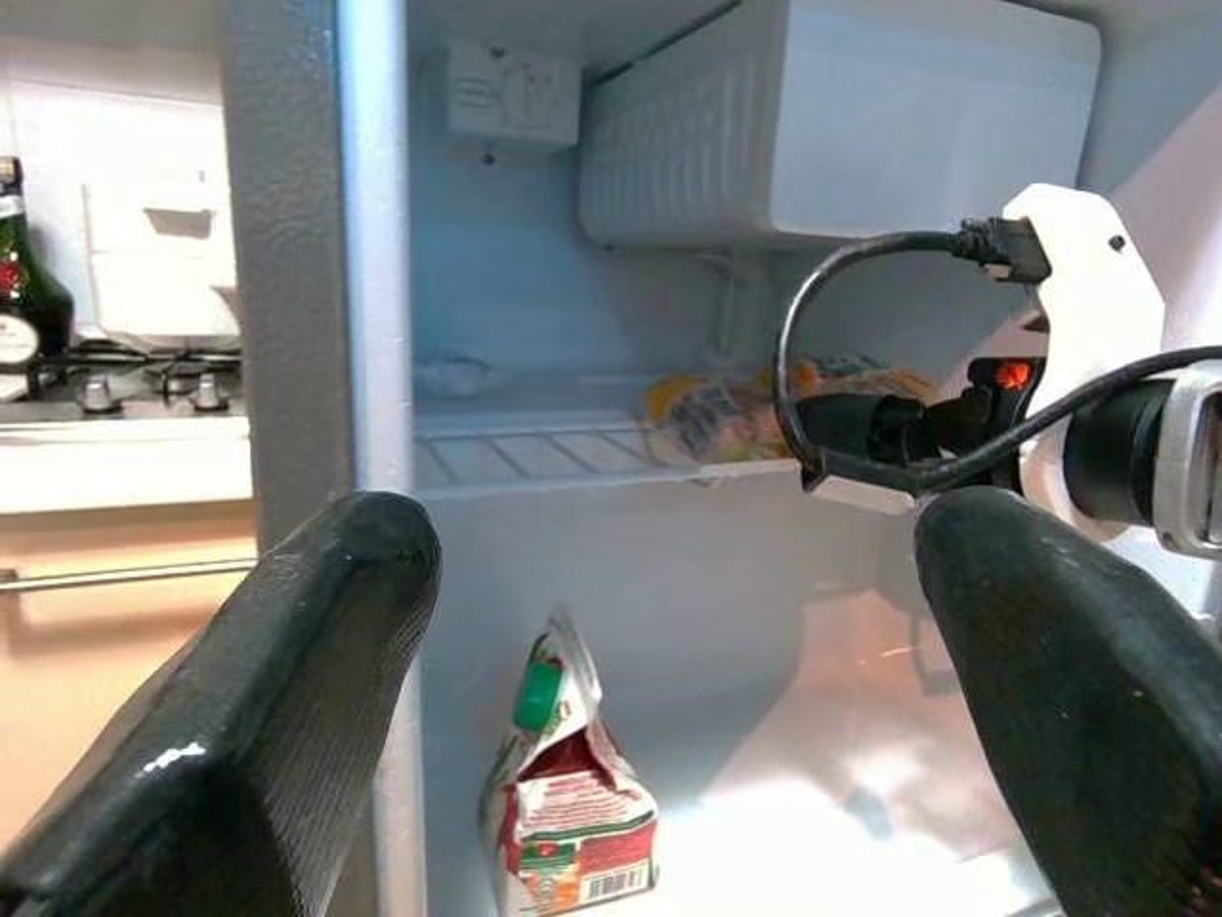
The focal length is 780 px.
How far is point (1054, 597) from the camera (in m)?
0.073
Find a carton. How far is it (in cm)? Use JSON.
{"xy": [566, 810], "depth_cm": 32.8}
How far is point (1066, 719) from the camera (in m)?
0.070
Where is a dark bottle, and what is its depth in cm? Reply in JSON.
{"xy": [35, 304], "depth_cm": 78.5}
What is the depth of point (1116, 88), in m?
0.366
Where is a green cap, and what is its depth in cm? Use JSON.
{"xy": [541, 682], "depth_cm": 34.9}
